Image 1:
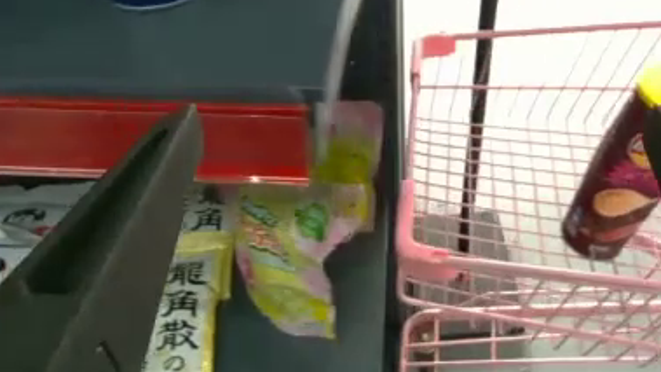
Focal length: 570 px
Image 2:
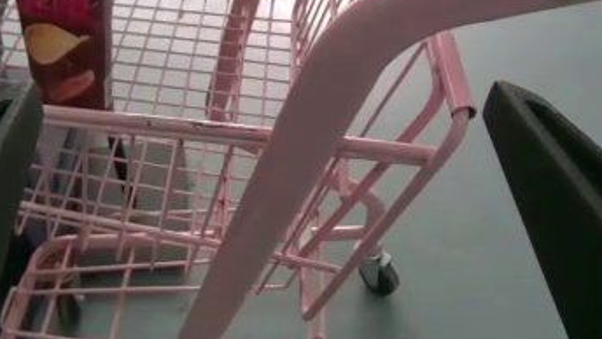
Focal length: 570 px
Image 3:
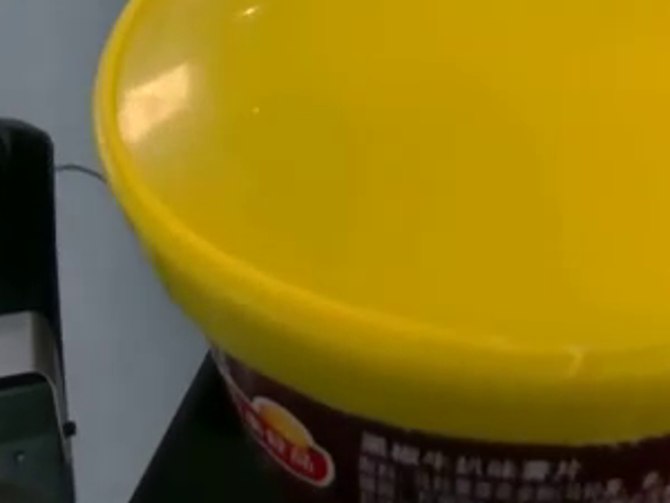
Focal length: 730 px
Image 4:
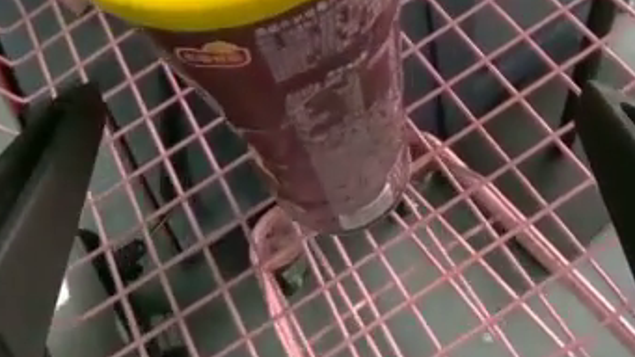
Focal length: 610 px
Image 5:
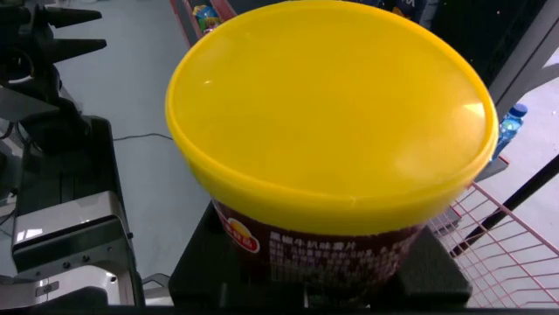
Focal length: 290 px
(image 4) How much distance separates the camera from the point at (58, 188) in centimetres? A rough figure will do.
10
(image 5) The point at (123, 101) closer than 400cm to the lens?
Yes
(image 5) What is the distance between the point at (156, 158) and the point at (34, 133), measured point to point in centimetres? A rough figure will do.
118
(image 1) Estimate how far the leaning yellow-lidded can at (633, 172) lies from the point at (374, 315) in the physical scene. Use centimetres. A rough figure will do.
30
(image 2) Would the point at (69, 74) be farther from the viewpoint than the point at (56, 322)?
No
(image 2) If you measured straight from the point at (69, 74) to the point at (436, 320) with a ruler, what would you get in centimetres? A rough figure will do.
79
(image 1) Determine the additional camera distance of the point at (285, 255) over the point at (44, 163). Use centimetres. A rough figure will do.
25
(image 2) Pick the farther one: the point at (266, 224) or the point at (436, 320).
point at (436, 320)
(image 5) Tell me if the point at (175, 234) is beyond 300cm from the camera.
No
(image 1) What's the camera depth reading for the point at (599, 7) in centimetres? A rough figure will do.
176
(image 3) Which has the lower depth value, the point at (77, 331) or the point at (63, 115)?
point at (77, 331)
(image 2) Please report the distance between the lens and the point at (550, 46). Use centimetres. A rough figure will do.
145
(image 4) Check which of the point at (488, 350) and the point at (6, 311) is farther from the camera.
point at (488, 350)
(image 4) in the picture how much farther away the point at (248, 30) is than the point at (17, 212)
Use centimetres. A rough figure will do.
2
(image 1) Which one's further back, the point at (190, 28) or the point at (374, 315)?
point at (374, 315)
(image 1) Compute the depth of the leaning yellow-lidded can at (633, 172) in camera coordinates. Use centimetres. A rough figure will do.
47
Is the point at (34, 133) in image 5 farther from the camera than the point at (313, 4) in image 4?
Yes
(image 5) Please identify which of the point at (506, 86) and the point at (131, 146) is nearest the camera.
point at (506, 86)
